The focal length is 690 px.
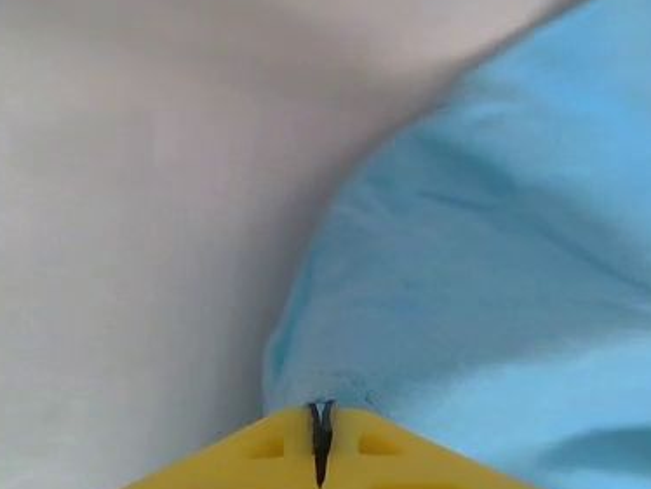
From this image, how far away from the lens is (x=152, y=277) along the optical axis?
172 millimetres

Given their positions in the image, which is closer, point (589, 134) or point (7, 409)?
point (7, 409)

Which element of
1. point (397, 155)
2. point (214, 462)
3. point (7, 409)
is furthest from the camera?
point (397, 155)

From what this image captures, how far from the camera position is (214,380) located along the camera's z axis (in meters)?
0.180

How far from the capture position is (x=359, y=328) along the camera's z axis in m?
0.184

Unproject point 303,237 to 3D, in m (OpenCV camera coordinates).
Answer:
(-0.006, -0.002, 0.183)

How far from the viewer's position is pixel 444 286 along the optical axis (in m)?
0.193

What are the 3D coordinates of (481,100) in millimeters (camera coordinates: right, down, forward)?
(44, -41, 193)

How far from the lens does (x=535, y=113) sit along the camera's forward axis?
0.654ft

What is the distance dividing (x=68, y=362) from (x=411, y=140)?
0.106 meters

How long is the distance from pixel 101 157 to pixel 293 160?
0.048 metres

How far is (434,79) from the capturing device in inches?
7.46

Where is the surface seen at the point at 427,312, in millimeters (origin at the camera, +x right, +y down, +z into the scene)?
(28, 18, 191)

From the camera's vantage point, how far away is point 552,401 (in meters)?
0.207

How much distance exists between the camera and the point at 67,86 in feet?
0.522

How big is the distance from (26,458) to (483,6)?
0.556 feet

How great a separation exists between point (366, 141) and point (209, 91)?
4.4cm

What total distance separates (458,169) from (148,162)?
0.086 meters

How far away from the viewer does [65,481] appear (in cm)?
17.2

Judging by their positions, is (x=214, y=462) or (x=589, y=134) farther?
(x=589, y=134)

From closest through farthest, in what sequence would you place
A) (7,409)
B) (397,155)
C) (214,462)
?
(214,462), (7,409), (397,155)

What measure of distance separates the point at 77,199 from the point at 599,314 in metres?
0.153

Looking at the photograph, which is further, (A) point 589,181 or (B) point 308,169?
(A) point 589,181
